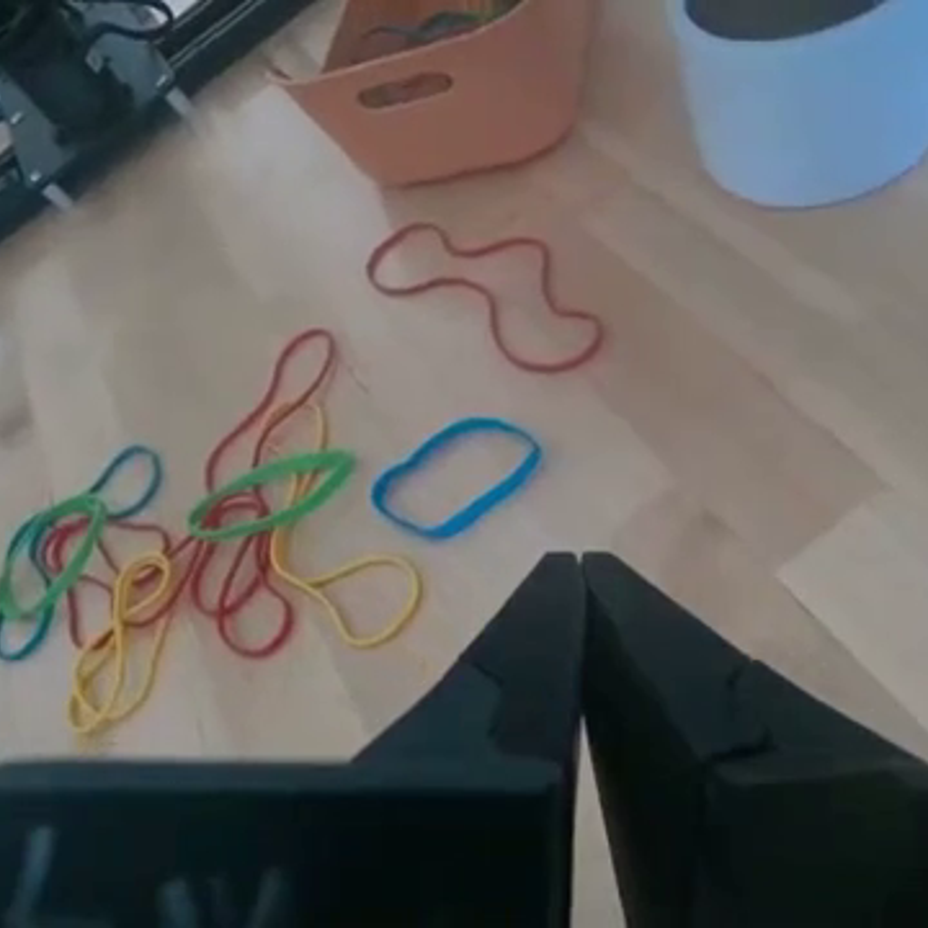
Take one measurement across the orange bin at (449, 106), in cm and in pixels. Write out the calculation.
Real size ≈ 13.1 cm
Opposite edges: (292, 92), (578, 92)
Size in the image = 578 − 292 = 286 px
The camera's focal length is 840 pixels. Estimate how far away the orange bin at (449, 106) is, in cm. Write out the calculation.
Depth = focal length × real size / size in the image = 840 × 13.1 / 286 = 38.5 cm
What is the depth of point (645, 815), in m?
0.077
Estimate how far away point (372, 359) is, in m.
0.383
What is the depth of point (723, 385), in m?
0.305
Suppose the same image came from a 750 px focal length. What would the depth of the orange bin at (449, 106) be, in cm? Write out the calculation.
Depth = focal length × real size / size in the image = 750 × 13.1 / 286 = 34.4 cm
